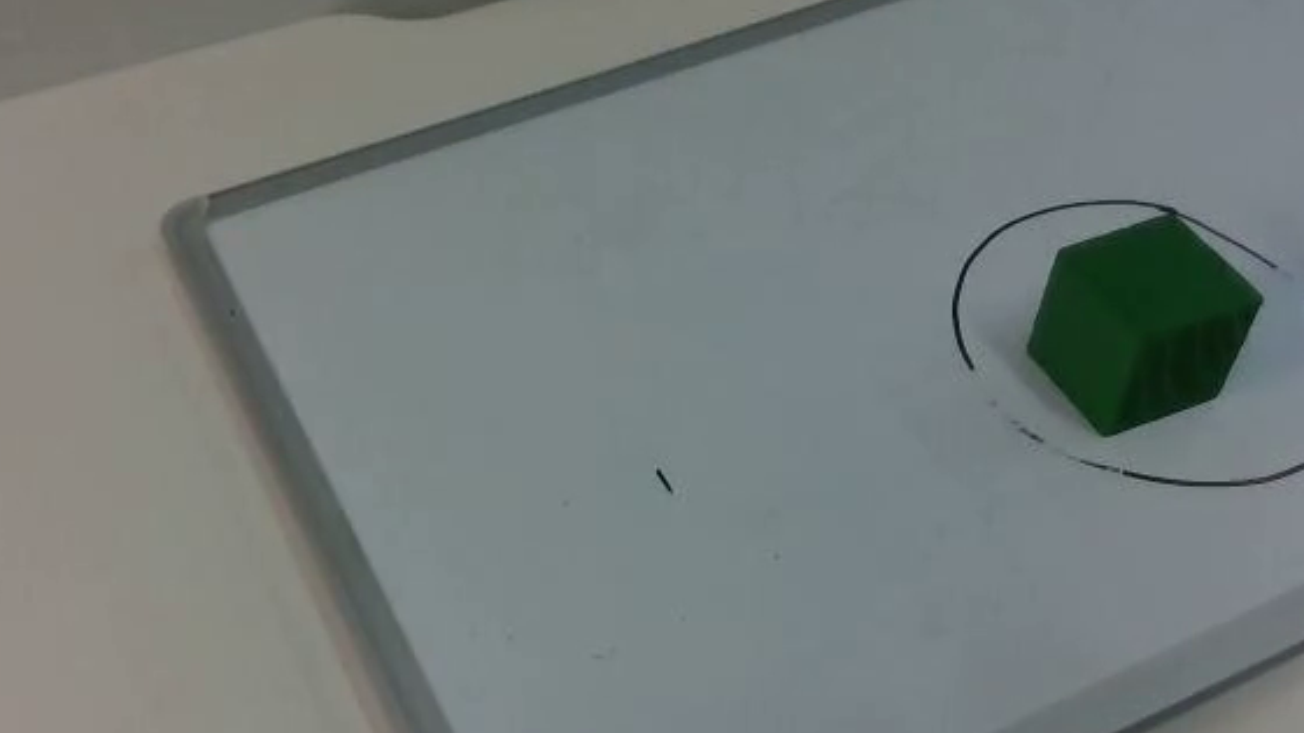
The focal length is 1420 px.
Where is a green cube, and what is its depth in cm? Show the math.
Pixel: (1146, 312)
Endpoints: (1064, 248), (1212, 397)
Apparent size = √((1212 − 1064)² + (397 − 248)²) = 210 px
Actual size ≈ 7.6 cm
Depth = focal length × actual size ÷ apparent size = 1420 × 7.6 ÷ 210 = 51.4 cm
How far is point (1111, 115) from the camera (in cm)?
62.9
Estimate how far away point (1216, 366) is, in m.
0.498
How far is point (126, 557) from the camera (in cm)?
49.5
